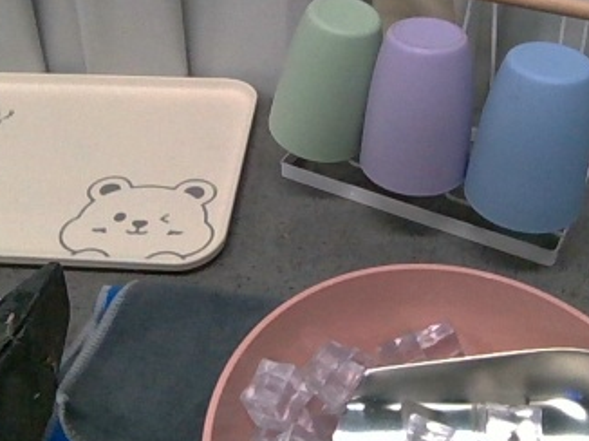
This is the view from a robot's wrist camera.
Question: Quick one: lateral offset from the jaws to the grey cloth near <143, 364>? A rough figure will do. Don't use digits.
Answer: ten centimetres to the left

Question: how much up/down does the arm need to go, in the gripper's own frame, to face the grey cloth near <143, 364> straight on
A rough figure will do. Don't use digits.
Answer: twenty-seven centimetres down

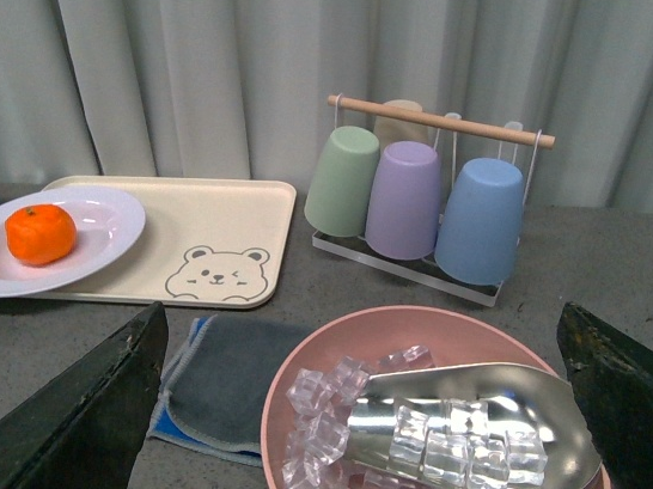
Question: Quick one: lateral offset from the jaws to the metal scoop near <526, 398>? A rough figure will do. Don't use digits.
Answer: twelve centimetres to the right

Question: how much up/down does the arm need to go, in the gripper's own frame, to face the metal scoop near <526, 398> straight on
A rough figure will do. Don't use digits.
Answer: eighteen centimetres down

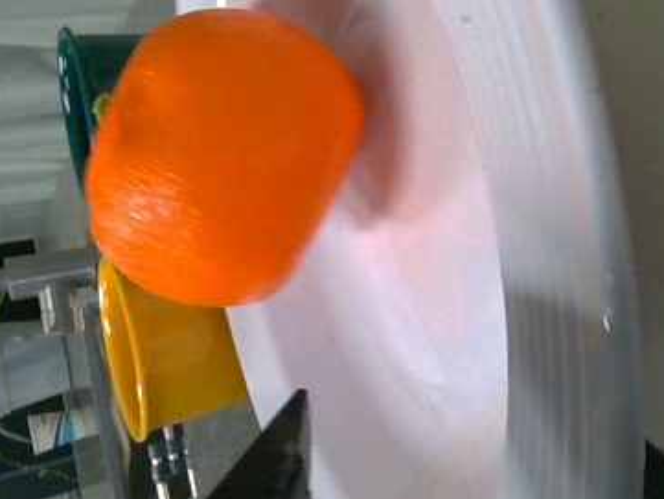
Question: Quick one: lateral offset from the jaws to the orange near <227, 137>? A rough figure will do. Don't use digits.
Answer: four centimetres to the left

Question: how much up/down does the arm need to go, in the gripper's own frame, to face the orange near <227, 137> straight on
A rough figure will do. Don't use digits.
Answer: one centimetre up

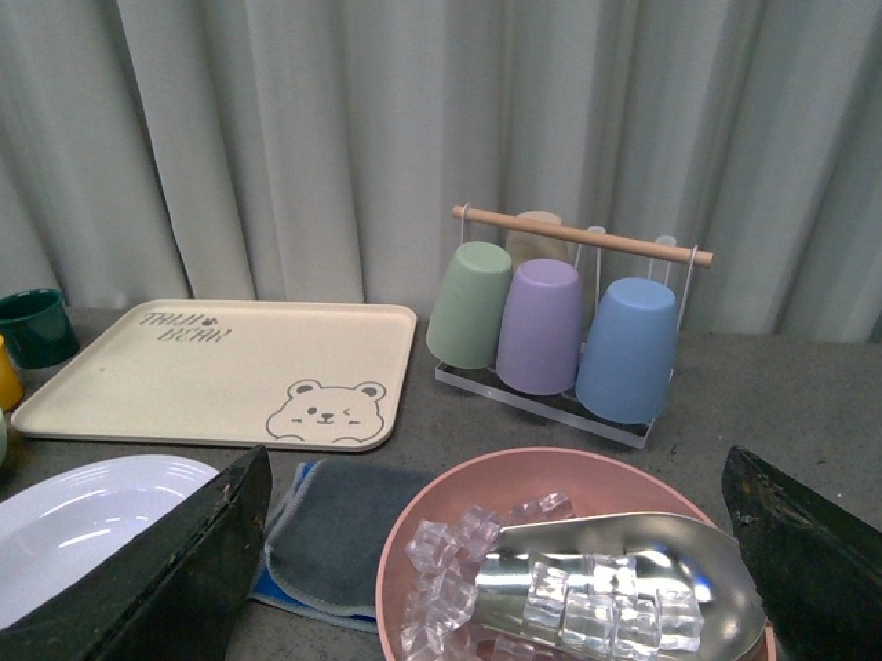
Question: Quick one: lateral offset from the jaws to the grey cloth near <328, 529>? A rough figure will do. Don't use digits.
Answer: nine centimetres to the left

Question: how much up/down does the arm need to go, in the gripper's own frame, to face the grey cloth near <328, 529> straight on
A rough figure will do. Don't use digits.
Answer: twenty-seven centimetres down

